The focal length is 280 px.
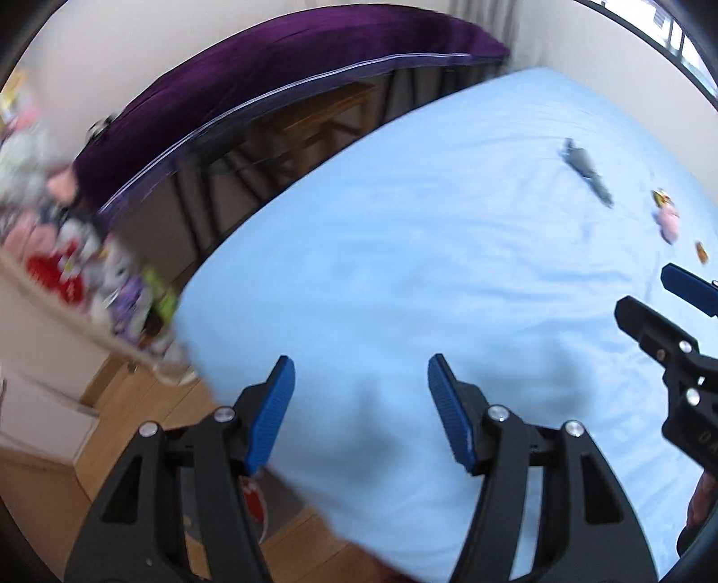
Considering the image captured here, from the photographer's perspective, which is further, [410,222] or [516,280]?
[410,222]

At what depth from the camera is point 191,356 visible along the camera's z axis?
0.24 m

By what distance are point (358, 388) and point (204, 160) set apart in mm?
380

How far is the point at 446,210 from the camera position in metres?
0.28

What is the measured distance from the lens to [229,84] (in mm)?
307

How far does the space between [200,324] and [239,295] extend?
0.05m

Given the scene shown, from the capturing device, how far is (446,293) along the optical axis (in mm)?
231

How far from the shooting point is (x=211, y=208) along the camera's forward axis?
0.43m

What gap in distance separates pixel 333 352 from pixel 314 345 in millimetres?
16

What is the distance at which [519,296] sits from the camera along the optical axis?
226 millimetres

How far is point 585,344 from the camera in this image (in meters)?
0.20

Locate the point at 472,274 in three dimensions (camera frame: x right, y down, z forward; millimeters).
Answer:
(103, -16, 238)

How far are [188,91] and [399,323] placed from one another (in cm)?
45.4

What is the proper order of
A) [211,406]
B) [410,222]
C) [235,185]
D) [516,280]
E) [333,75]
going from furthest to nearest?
[235,185] → [211,406] → [333,75] → [410,222] → [516,280]

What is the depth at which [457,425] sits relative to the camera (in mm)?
77

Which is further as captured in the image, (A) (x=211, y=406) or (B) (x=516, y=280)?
(A) (x=211, y=406)

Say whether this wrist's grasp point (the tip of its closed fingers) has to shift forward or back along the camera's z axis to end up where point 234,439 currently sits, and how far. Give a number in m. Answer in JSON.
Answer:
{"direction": "back", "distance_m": 0.064}

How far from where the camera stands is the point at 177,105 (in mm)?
273

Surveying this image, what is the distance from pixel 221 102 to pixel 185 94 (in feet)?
0.21

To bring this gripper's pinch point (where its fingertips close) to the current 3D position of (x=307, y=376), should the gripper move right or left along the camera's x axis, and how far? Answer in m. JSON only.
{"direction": "left", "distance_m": 0.041}

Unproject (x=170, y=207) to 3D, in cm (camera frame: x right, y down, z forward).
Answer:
(-53.0, -23.6, 60.9)

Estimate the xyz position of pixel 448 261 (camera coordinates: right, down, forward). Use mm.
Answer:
(82, -29, 246)

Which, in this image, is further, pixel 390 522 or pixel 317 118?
pixel 317 118

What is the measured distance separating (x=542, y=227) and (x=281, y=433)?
0.34 metres

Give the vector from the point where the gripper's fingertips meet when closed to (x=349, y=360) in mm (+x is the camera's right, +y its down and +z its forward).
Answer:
(-8, 18, 77)

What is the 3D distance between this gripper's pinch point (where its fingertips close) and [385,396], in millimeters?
79

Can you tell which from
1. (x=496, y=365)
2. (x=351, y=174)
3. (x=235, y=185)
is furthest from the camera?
(x=235, y=185)
